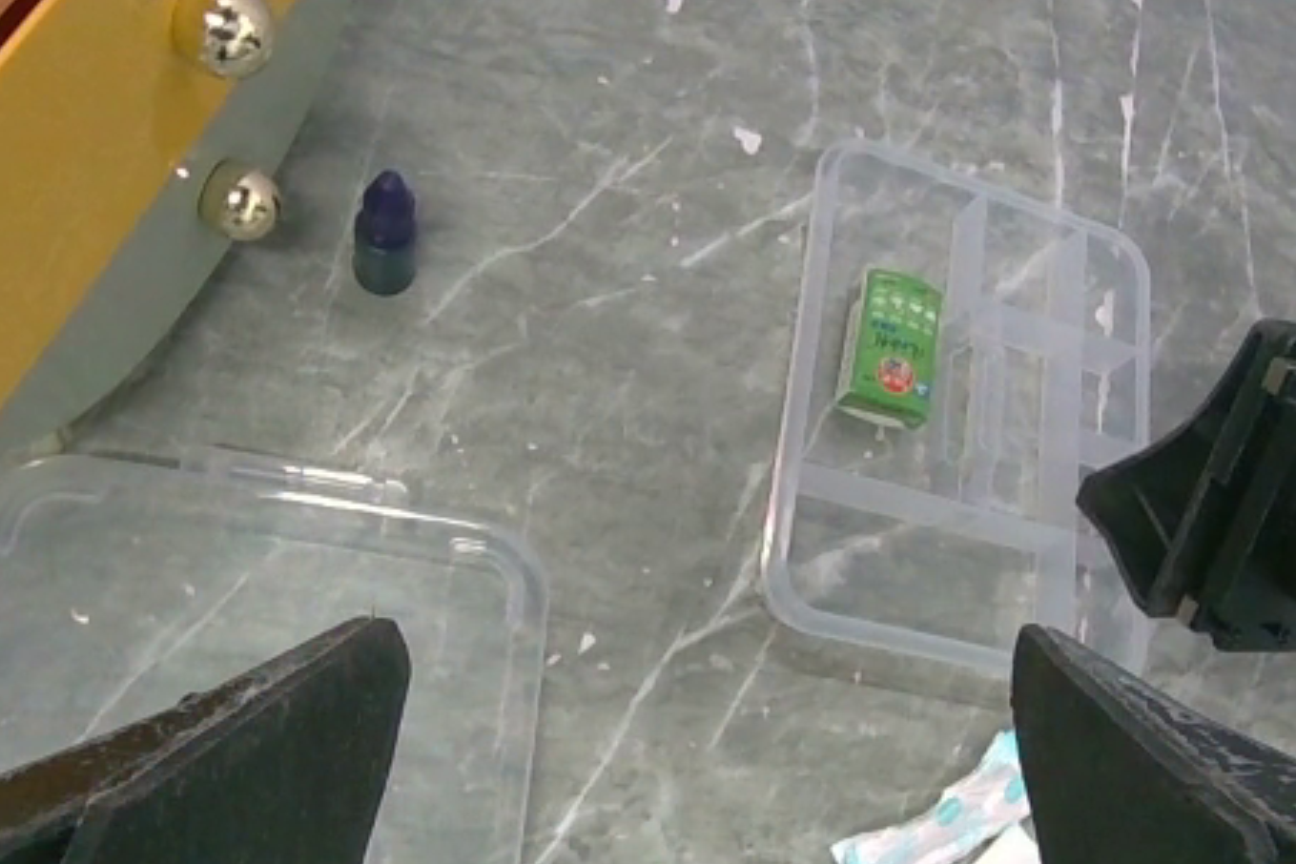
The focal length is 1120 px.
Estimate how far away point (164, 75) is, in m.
0.256
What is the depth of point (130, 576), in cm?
34.1
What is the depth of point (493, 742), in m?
0.363
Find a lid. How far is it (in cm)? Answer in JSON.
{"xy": [919, 542], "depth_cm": 43.7}
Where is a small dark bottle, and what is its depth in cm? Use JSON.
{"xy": [387, 213], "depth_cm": 35.3}
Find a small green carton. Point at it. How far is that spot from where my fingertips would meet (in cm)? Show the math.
Where the fingertips would meet: pixel (758, 655), depth ≈ 14.9 cm
Small green carton: pixel (888, 356), depth ≈ 42.7 cm
Ahead = object depth - fingertip depth = 42.7 - 14.9 = 27.8 cm
Right of the fingertips ≈ 5.2 cm
Down from the fingertips ≈ -7.9 cm
Total distance = √(ahead² + right² + down²) = √(27.8² + 5.2² + (-7.9)²) = 29.4 cm
